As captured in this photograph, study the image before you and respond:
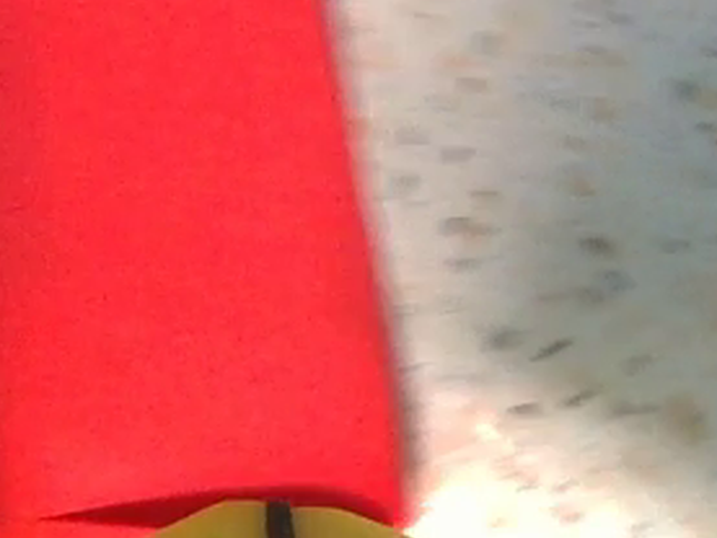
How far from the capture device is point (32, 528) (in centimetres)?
15.4

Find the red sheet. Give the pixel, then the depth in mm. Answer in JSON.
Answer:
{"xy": [89, 151], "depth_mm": 134}

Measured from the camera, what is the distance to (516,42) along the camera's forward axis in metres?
0.11

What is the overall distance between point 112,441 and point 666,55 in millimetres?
90

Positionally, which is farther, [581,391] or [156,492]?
[156,492]

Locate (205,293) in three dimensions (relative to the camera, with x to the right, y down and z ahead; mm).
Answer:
(-20, 3, 131)

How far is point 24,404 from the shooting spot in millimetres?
149

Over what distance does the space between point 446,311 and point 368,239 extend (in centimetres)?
1.2

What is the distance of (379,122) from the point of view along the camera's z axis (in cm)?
11.5

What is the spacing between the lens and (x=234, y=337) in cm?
13.0

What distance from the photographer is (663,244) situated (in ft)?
0.34

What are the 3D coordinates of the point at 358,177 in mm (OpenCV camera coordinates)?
(0, -11, 118)

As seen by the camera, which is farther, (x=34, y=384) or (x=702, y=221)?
(x=34, y=384)

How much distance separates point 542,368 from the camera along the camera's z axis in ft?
0.37

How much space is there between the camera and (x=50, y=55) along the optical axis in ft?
0.44

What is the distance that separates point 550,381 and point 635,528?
1.8 centimetres

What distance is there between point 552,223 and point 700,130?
0.02 metres
